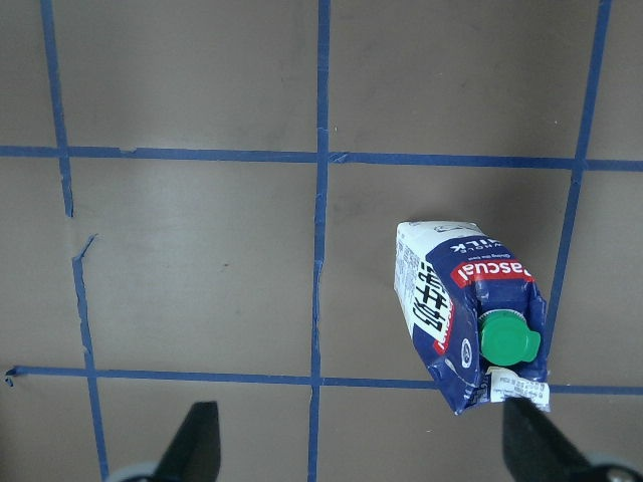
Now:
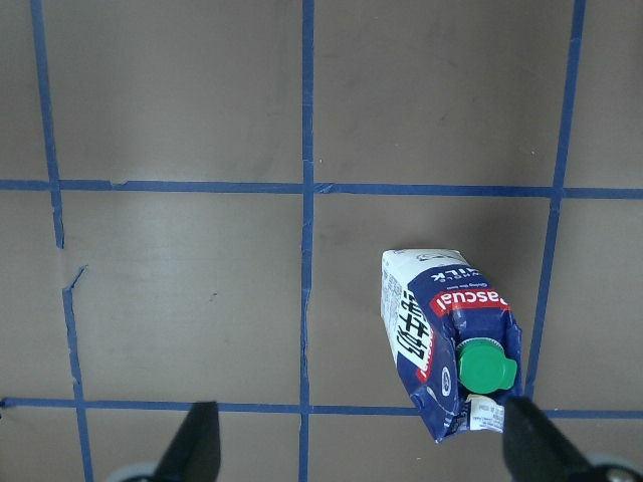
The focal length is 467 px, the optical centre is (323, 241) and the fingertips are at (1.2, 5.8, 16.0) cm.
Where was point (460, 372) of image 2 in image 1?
[482, 344]
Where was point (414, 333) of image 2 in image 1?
[432, 305]
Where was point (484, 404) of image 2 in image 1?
[505, 376]
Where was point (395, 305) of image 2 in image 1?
[411, 277]
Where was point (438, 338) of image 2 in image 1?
[459, 310]
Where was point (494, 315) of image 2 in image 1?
[518, 287]
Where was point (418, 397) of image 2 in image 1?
[436, 368]
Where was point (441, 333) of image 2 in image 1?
[463, 304]
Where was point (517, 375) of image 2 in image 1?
[541, 347]
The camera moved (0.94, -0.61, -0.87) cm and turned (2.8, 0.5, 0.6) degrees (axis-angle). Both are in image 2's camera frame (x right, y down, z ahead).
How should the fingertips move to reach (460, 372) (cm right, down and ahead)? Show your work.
In image 1: (482, 344)
Lens distortion: small
Corrected for the turn = (482, 344) rotated by (-2.8, -0.5, -0.6) degrees = (481, 366)
Shift in x = 481 - 460 = 21 px
Pixels from centre = 481 - 323 = 158 px
Depth = (focal length × move right - pixels from centre × move ahead) / shift = (467 × 0.94 - 158 × (-0.87)) / 21 = (438.98 - (-137.46)) / 21 = 576.44 / 21 = 27.4 cm
Right of the camera = (x - centre x) × depth / focal length = (460 - 323) × 27.4 / 467 = 8.0 cm
Down from the camera = (y - centre y) × depth / focal length = (372 - 241) × 27.4 / 467 = 7.7 cm
From the fingertips = (right, down, depth) - fingertips = (8.0, 7.7, 27.4) - (1.2, 5.8, 16.0) = (6.8, 1.9, 11.4) cm
Would closing now pinch that exact spot? no
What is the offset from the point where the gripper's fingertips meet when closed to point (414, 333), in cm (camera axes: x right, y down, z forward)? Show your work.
In image 1: (432, 305)
Lens distortion: small
Corrected for the turn = (432, 305) rotated by (-2.8, -0.5, -0.6) degrees = (429, 327)
Shift in x = 429 - 414 = 15 px
Pixels from centre = 429 - 323 = 106 px
Depth = (focal length × move right - pixels from centre × move ahead) / shift = (467 × 0.94 - 106 × (-0.87)) / 15 = (438.98 - (-92.22)) / 15 = 531.2 / 15 = 35.4 cm
Right of the camera = (x - centre x) × depth / focal length = (414 - 323) × 35.4 / 467 = 6.9 cm
Down from the camera = (y - centre y) × depth / focal length = (333 - 241) × 35.4 / 467 = 7.0 cm
From the fingertips = (right, down, depth) - fingertips = (6.9, 7.0, 35.4) - (1.2, 5.8, 16.0) = (5.7, 1.2, 19.4) cm
Would closing now pinch that exact spot? no
